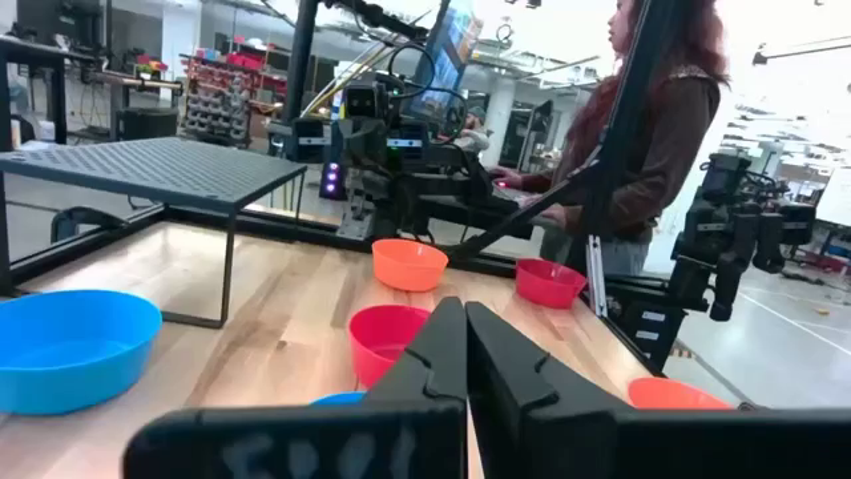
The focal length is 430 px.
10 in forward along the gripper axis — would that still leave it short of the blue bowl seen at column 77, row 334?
no
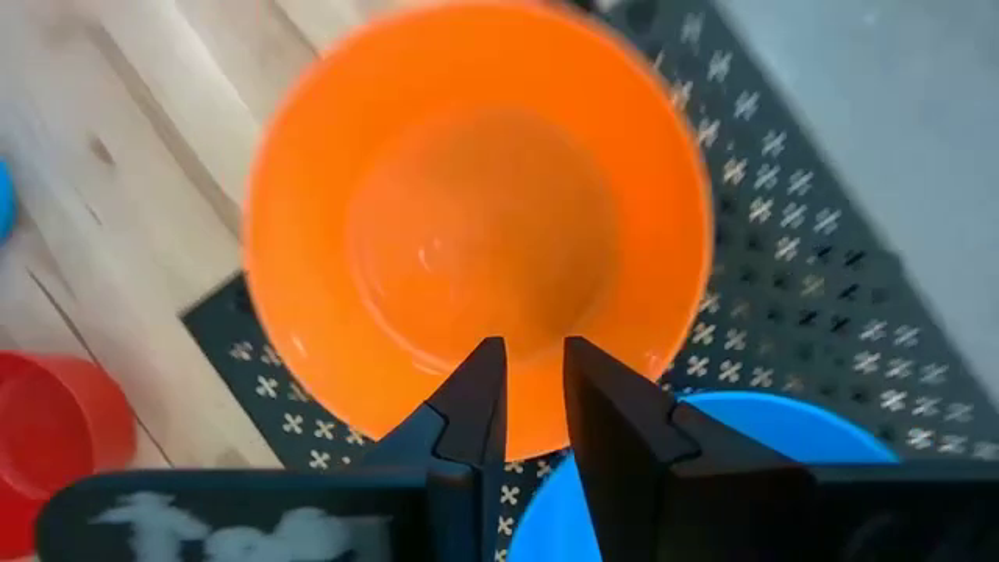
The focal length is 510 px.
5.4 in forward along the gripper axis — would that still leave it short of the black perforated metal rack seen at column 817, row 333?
no
